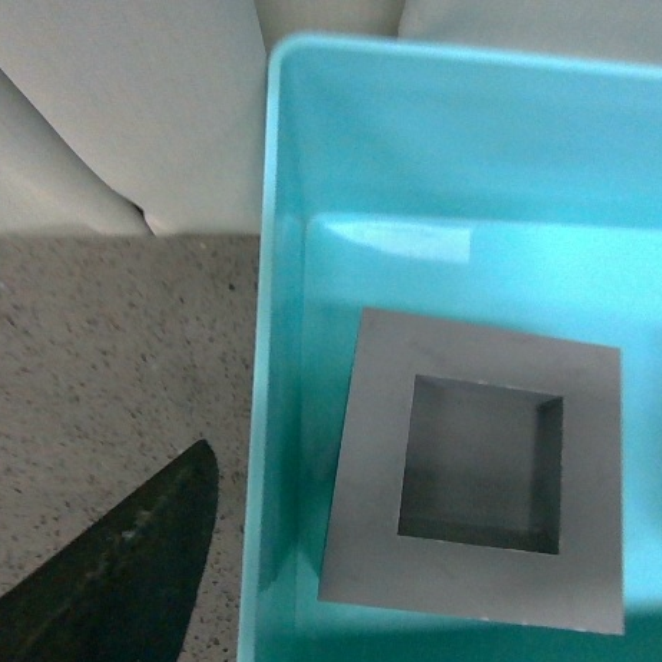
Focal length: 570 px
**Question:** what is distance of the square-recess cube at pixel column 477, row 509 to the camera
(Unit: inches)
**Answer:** 7.0 inches.

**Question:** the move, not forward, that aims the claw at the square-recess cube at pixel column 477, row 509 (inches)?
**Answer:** Right 0.6 inches, down 2.5 inches.

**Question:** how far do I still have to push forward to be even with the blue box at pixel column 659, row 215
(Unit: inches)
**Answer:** 8.2 inches.

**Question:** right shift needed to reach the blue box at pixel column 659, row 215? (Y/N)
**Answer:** Y.

